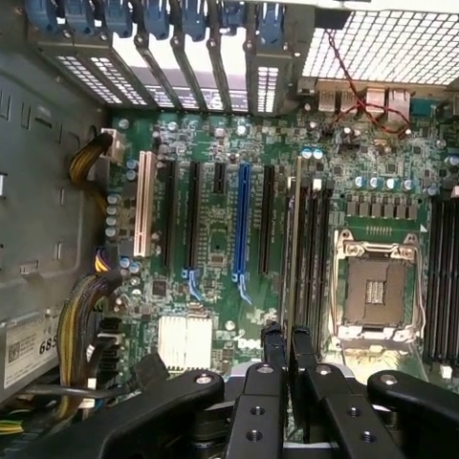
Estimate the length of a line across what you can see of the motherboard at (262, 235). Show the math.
True size ~ 27.0 cm
Edges: (106, 231), (430, 240)
Apparent size = sqrt((430 - 106)**2 + (240 - 231)**2) = 324 px
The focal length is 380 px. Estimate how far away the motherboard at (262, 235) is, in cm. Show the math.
Depth = focal length * true size / apparent size = 380 * 27.0 / 324 = 31.7 cm
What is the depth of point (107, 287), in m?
0.247
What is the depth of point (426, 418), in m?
0.091
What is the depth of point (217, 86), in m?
0.258
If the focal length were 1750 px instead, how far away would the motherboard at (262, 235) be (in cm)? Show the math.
Depth = focal length * true size / apparent size = 1750 * 27.0 / 324 = 145.8 cm
